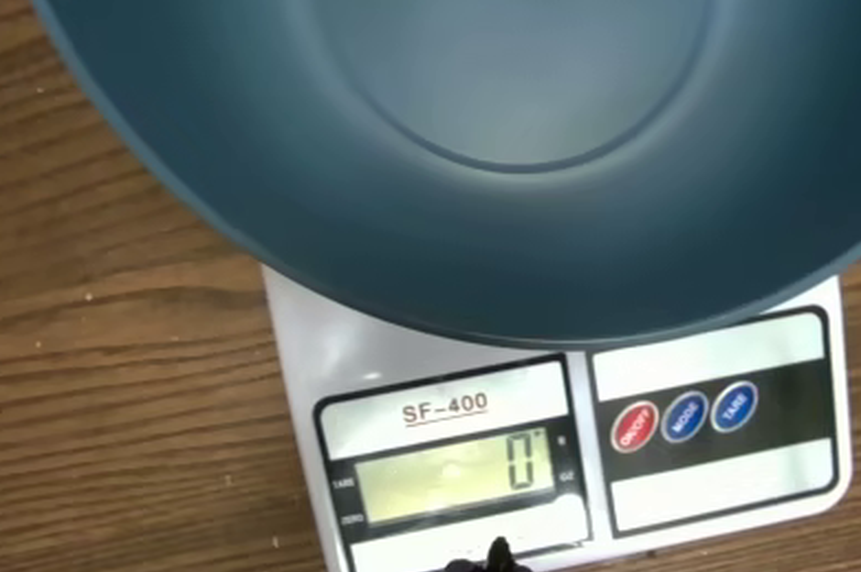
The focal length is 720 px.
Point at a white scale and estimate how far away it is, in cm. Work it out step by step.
Location: (600, 454)
Edge pixels: (298, 436), (848, 436)
Apparent span = 848 − 298 = 550 px
True span ≈ 15.4 cm
Depth = focal length × true span / apparent span = 720 × 15.4 / 550 = 20.2 cm
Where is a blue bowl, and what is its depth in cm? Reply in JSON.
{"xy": [556, 146], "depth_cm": 17.6}
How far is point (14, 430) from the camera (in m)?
0.201
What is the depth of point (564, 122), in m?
0.176
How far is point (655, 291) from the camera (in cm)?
12.9
